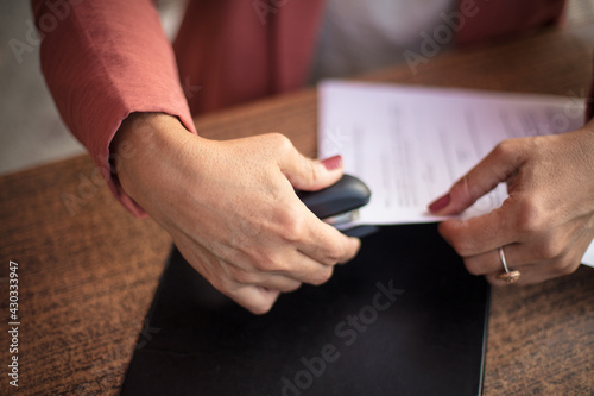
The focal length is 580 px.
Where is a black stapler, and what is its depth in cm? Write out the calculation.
Location: (340, 203)
Edges: (297, 190), (377, 227)
Size in the image = sqrt((377 - 297)**2 + (227 - 190)**2) = 88 px
True size ~ 5.6 cm
Depth = focal length * true size / size in the image = 580 * 5.6 / 88 = 36.9 cm
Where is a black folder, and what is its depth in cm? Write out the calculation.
Location: (324, 328)
Edges: (136, 350), (485, 310)
Size in the image = sqrt((485 - 136)**2 + (350 - 310)**2) = 351 px
True size ~ 22.6 cm
Depth = focal length * true size / size in the image = 580 * 22.6 / 351 = 37.3 cm
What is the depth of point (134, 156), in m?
0.364
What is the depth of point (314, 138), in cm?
46.1
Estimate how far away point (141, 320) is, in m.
0.382
